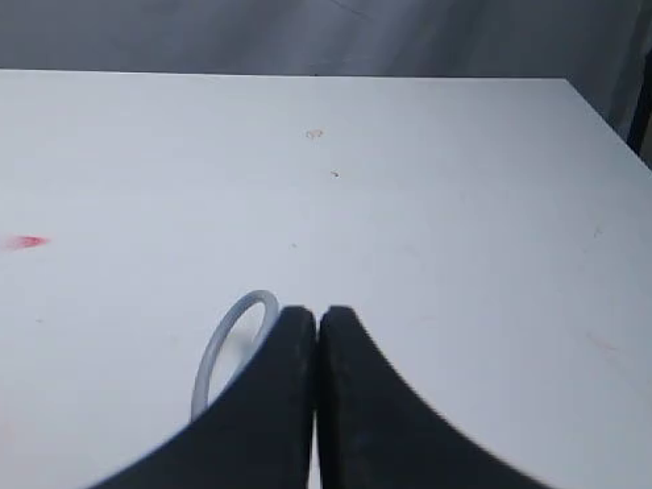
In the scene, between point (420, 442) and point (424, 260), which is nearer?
point (420, 442)

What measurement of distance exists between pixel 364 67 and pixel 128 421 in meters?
0.784

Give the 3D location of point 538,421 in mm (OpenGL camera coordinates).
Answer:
(112, -93, -356)

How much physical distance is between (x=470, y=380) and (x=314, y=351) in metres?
0.293

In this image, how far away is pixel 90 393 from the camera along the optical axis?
34.7cm

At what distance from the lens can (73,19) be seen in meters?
0.894

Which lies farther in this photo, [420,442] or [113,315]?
[113,315]

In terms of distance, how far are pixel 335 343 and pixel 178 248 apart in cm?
36.2

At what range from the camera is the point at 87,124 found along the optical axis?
57.9cm

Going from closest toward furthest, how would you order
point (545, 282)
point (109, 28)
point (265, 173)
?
1. point (545, 282)
2. point (265, 173)
3. point (109, 28)

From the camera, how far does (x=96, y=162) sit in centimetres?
52.8

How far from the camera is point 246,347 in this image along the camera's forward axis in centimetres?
38.1

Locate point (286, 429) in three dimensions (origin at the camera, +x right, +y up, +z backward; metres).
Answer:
(-0.005, -0.021, -0.076)

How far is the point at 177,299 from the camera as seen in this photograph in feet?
1.337

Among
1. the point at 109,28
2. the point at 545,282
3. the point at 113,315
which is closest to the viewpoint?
the point at 113,315

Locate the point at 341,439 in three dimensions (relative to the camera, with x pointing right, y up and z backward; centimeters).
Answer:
(0.2, -2.2, -7.6)

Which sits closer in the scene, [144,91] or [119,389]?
[119,389]

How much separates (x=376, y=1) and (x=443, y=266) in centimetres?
62.0

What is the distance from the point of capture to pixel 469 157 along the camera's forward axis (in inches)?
22.76

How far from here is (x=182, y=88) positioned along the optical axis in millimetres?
652

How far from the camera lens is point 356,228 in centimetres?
48.0

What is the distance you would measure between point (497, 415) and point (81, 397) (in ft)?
0.721

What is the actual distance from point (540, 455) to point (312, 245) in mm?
198
